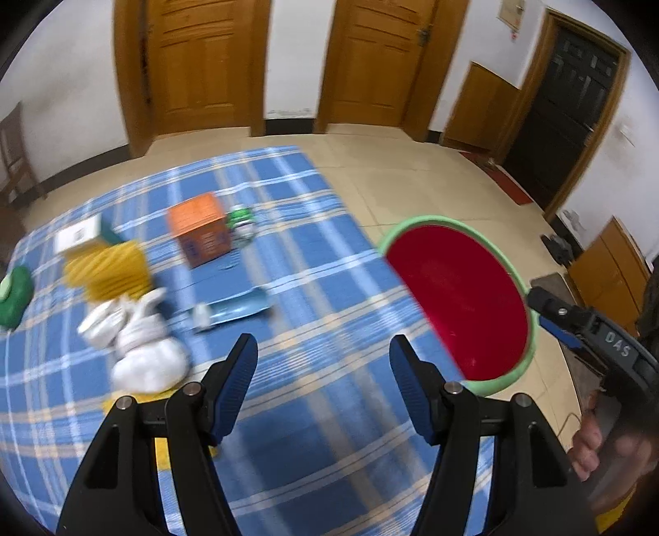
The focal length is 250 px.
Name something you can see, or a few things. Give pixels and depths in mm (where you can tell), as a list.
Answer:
- pale blue tube [235, 311]: 186 mm
- green-and-white box [82, 237]
- orange box [200, 235]: 191 mm
- small green-and-white bottle [243, 221]: 232 mm
- blue checked table [313, 289]: 217 mm

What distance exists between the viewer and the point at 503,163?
2.067 m

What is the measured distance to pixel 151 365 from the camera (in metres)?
0.128

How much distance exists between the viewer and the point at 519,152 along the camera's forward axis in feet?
5.967

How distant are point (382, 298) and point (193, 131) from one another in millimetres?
2008

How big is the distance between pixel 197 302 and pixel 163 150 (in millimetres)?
1769

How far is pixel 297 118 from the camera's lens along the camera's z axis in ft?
4.899

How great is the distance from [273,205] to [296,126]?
1.583 meters

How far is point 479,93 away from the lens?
1.475 m

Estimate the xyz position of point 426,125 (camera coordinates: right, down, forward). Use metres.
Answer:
(0.837, -1.236, 1.760)

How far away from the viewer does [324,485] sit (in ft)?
0.409

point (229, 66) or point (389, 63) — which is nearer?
point (229, 66)

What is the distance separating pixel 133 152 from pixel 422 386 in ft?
6.580

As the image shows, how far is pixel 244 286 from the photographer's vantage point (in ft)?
0.688

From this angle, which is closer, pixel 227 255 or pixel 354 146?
pixel 227 255

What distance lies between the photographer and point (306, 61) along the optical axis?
3.810 feet

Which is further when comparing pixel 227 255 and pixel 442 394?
pixel 227 255

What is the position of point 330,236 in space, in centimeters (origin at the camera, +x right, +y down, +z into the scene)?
(0.4, -3.7, 25.7)
